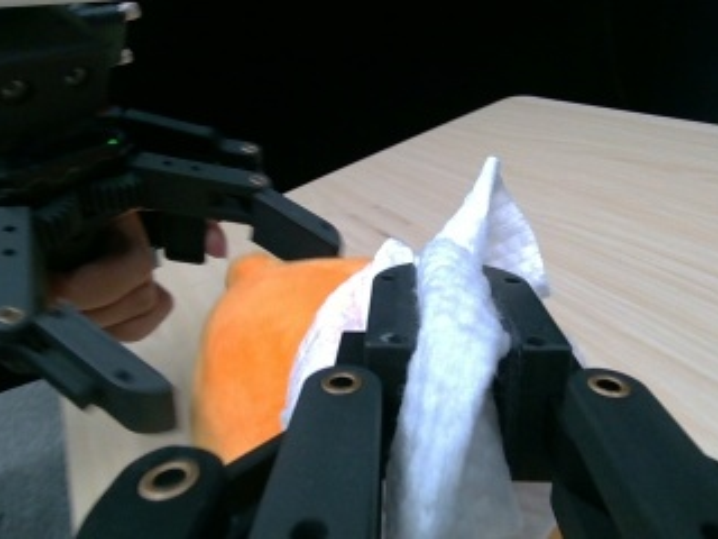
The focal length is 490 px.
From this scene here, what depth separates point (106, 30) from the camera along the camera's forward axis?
0.18 metres

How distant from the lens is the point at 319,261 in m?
0.17

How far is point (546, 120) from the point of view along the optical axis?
557 millimetres

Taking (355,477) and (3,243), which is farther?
(3,243)

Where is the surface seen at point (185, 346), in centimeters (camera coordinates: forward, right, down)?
(35.6, -12.2, 5.5)

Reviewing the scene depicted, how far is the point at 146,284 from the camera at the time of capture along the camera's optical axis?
0.21m

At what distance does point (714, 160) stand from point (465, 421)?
456 mm

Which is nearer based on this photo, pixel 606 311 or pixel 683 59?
pixel 606 311

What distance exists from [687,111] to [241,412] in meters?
1.68

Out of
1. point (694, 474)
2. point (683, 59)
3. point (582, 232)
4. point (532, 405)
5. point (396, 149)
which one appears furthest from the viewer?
point (683, 59)

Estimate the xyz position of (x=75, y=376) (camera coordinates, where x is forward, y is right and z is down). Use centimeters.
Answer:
(12.9, -7.2, 2.7)

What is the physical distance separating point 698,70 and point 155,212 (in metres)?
1.62

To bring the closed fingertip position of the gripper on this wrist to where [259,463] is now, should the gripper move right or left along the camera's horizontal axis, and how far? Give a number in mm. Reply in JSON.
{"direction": "left", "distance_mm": 31}

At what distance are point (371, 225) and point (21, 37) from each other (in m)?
0.30

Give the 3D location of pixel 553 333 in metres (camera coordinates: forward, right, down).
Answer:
(0.074, 0.030, 0.010)

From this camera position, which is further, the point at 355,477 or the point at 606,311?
the point at 606,311

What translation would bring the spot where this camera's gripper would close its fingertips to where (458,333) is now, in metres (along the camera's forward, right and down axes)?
(-0.035, -0.002, 0.004)

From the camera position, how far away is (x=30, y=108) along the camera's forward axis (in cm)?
17.1

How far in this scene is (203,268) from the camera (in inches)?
17.51

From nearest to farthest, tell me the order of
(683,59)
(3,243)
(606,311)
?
(3,243) < (606,311) < (683,59)

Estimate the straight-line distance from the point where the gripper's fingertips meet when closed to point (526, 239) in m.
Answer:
0.04

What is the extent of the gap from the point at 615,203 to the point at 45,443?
4.708 feet

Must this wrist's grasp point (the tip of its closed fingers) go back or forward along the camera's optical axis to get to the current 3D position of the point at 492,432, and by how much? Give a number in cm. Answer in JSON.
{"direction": "back", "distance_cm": 3.7}

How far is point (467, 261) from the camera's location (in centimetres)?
9.3

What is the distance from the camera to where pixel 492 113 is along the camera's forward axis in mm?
616

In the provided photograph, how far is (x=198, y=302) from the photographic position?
0.40 metres

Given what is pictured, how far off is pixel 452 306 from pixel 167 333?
1.097 feet
